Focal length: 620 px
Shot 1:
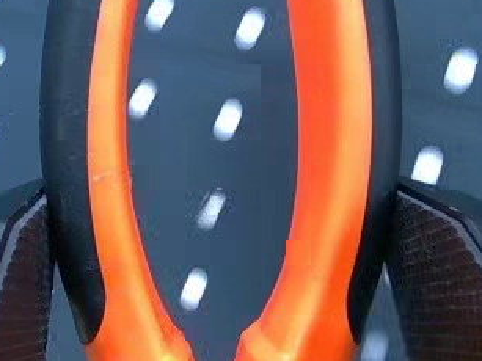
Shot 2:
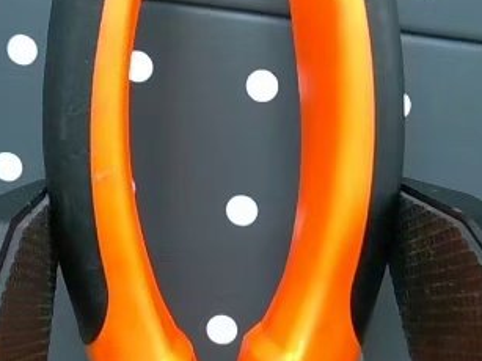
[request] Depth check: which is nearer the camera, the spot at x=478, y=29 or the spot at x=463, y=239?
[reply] Closer: the spot at x=463, y=239
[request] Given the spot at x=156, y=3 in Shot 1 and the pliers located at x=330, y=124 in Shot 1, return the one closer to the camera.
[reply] Should be the pliers located at x=330, y=124 in Shot 1.
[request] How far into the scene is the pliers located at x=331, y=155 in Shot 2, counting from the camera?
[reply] Somewhere near 8.9 cm.
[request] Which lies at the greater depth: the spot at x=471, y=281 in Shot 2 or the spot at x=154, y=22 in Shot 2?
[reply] The farther one is the spot at x=154, y=22 in Shot 2.
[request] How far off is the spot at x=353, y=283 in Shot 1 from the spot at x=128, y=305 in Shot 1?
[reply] 3.1 cm
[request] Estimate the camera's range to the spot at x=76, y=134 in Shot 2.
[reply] That's 8.2 cm.
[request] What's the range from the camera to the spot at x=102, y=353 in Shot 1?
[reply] I'd say 8.3 cm.
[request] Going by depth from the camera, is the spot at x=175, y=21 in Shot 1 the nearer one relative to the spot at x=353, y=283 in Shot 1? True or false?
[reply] false
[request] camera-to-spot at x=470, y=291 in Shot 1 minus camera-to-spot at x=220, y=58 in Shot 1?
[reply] -7.5 cm, approximately.
